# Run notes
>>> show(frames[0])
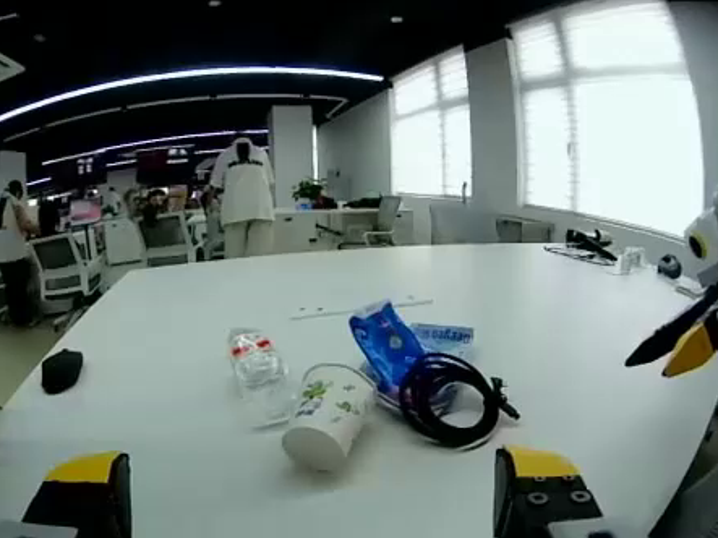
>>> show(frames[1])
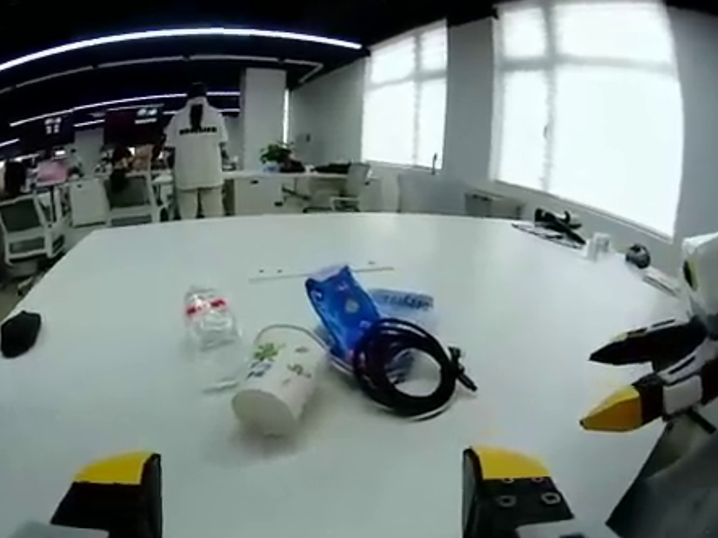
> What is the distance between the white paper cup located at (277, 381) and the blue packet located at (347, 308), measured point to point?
6.2 inches
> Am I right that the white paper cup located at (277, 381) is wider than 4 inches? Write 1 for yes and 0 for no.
0
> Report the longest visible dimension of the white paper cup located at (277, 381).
3.8 inches
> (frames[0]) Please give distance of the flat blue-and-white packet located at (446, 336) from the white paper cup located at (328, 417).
11.1 inches
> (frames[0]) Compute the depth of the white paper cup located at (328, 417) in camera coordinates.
10.1 inches
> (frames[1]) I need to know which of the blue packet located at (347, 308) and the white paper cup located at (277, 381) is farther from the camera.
the blue packet
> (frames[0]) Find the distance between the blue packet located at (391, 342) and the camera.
15.2 inches
